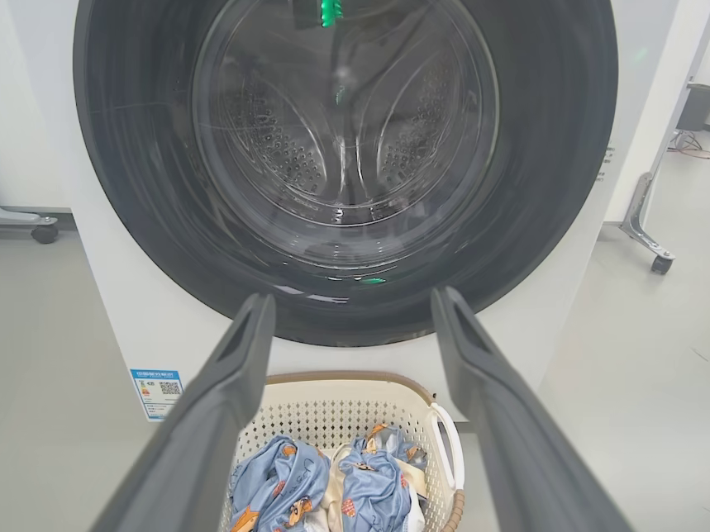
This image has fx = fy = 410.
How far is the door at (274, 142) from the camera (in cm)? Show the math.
True span ~ 46.8 cm
Edges: (85, 142), (607, 142)
Span in the image = 607 - 85 = 522 px
Distance = focal length * true span / span in the image = 410 * 46.8 / 522 = 36.8 cm
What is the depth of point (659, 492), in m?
0.555
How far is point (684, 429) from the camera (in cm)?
64.9
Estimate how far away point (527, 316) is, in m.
0.519
